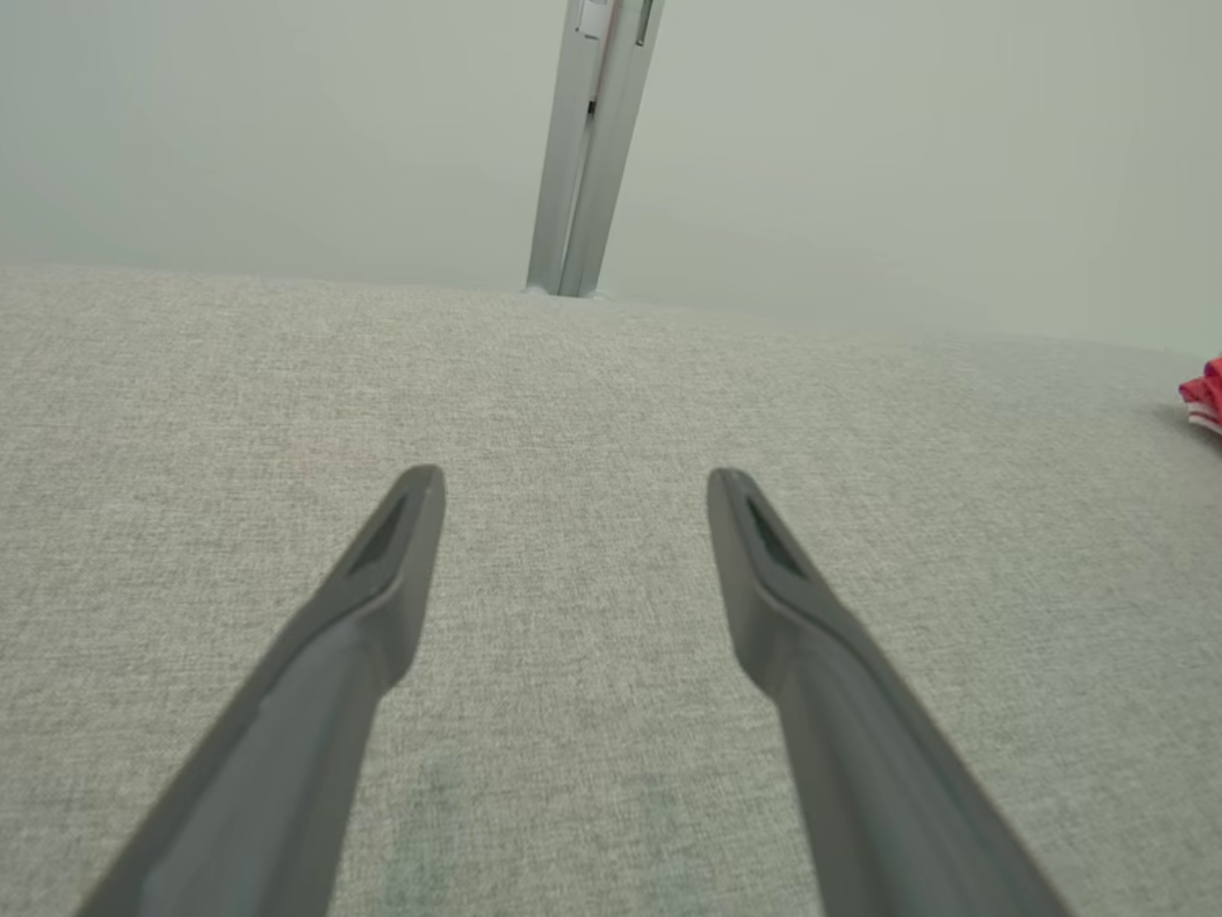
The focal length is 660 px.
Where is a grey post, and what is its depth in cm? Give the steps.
Pixel: (588, 135)
Opposite edges: (549, 129), (630, 143)
Span in the image = √((630 − 549)² + (143 − 129)²) = 82 px
Real span ≈ 7.6 cm
Depth = focal length × real span ÷ span in the image = 660 × 7.6 ÷ 82 = 61.2 cm
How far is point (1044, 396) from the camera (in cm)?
36.8
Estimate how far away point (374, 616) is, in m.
0.078
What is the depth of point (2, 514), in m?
0.177
